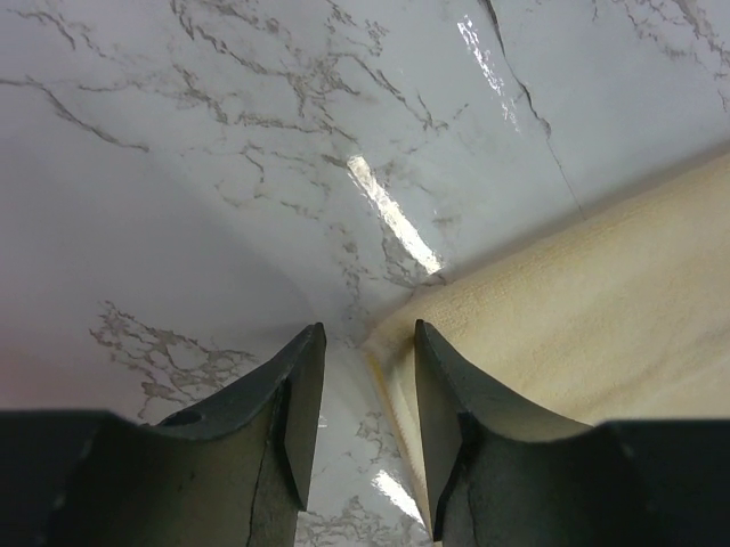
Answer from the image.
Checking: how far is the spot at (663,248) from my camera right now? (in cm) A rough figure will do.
About 19cm
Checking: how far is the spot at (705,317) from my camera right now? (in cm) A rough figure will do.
About 21cm
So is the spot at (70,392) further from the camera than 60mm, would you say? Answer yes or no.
Yes
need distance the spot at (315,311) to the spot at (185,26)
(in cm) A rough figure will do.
About 9cm
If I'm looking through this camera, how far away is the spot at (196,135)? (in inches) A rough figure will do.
About 5in
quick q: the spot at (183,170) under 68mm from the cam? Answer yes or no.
No
